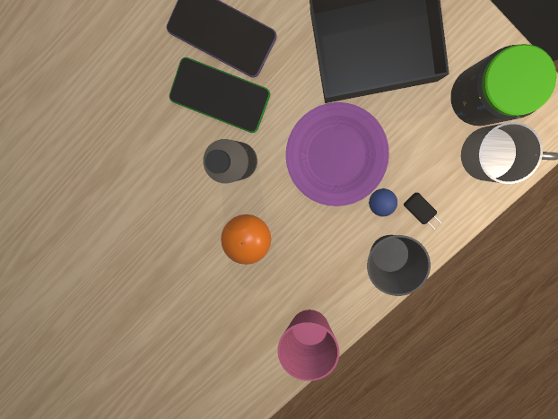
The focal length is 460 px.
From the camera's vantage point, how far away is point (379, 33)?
2.259ft

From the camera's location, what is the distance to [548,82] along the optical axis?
1.788ft

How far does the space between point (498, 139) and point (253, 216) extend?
0.386m

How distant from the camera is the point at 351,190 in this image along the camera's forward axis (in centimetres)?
70.9

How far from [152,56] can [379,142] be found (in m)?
0.378

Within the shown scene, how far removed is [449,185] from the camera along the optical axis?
0.706 meters

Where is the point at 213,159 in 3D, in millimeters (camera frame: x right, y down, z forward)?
(-82, -63, 576)

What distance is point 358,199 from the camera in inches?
27.73

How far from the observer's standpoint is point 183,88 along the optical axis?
0.718 meters

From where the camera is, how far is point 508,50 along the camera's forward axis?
545mm

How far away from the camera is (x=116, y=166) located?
0.750 meters

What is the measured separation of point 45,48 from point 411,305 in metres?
1.245

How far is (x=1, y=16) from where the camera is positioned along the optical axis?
740 mm

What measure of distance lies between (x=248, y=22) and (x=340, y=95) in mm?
186

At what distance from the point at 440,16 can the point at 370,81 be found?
0.126m

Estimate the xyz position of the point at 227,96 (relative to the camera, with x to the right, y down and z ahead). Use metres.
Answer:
(-0.080, -0.174, 0.713)

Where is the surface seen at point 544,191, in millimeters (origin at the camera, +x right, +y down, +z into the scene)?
(823, -55, 1417)
